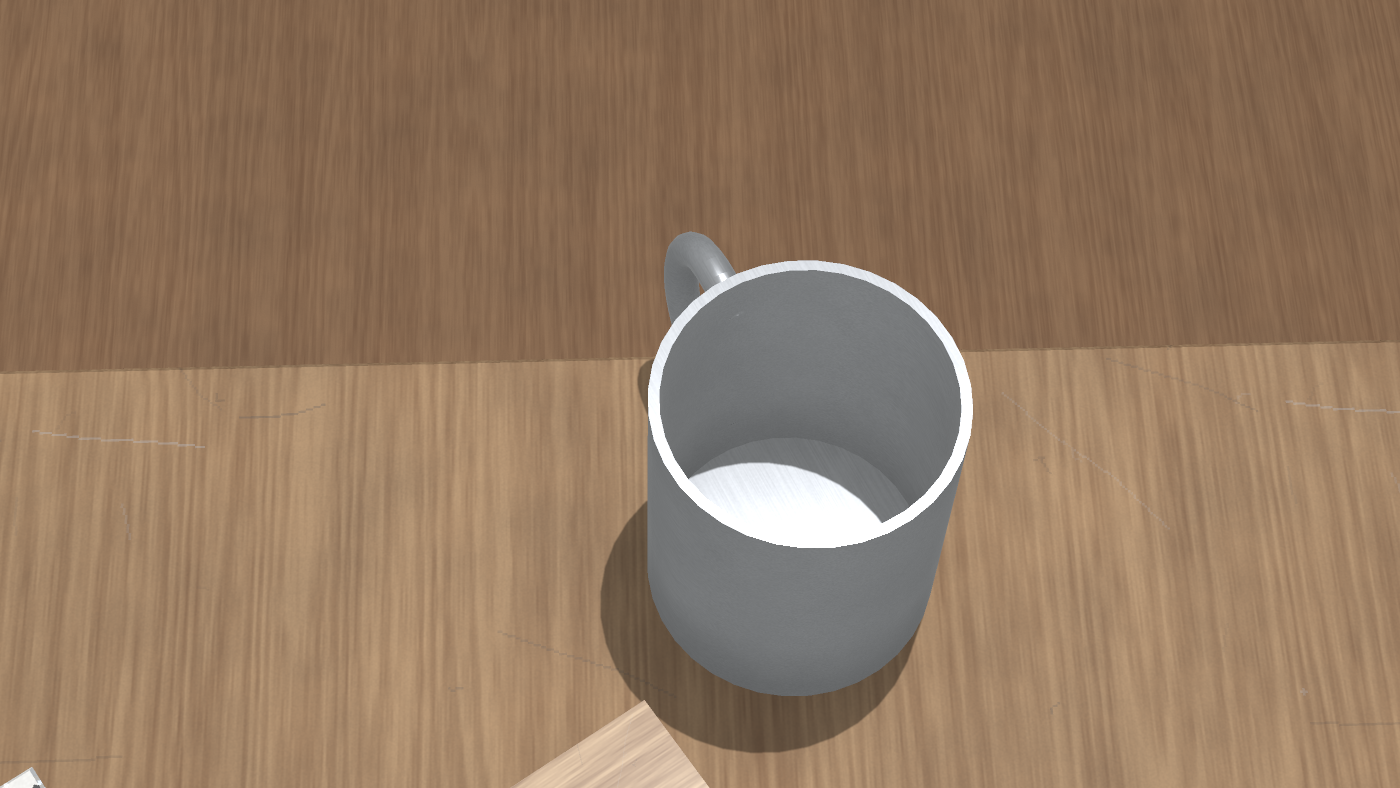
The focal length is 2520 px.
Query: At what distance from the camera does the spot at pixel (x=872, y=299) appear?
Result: By my estimate, the spot at pixel (x=872, y=299) is 0.68 m from the camera.
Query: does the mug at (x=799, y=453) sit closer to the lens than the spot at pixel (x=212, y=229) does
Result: yes
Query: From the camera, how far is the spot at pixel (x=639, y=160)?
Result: The camera is separated from the spot at pixel (x=639, y=160) by 1.76 m.
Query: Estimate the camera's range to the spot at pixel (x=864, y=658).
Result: The spot at pixel (x=864, y=658) lies at roughly 0.71 m from the camera.
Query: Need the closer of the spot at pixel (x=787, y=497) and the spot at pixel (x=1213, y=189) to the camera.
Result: Of the spot at pixel (x=787, y=497) and the spot at pixel (x=1213, y=189), the shallower in depth is the spot at pixel (x=787, y=497).
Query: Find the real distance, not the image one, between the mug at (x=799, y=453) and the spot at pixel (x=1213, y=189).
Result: Between the mug at (x=799, y=453) and the spot at pixel (x=1213, y=189), the distance is 1.06 m.
